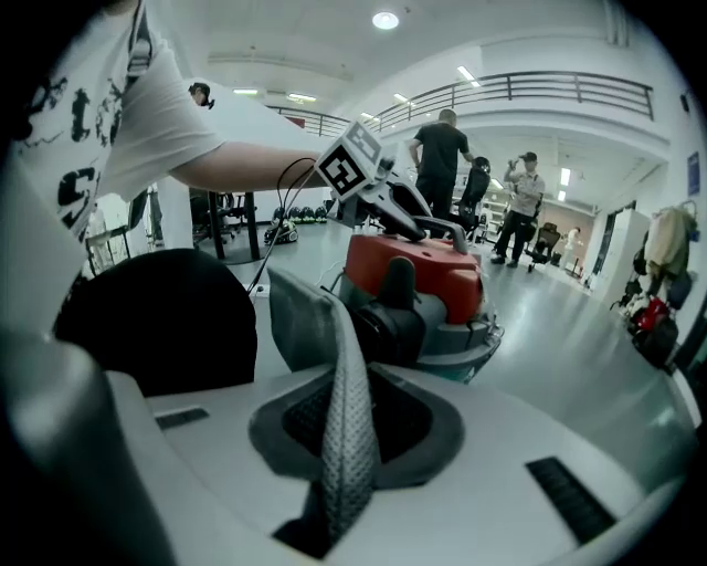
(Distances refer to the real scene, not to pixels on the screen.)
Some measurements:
1. How much distance lies between point [240, 253] and point [297, 271], point to point? Reply in plain English.
A string stretched from point [240, 253] to point [297, 271] would measure 2.8 ft.
2. Along the viewing direction, how far away is point [410, 269]? Reply in plain English.
Point [410, 269] appears at a camera distance of 0.5 ft.
3. Estimate depth: point [288, 242]. Reply in plain English.
By my estimate, point [288, 242] is 6.6 ft from the camera.
4. how far away is point [334, 251] from point [351, 145]
Reply in plain English.
The distance separating point [351, 145] and point [334, 251] is roughly 5.5 ft.
5. Which is farther away in this picture, point [334, 251] or point [297, 271]? Reply in plain English.
Of the two, point [334, 251] and point [297, 271], the farther is point [334, 251].
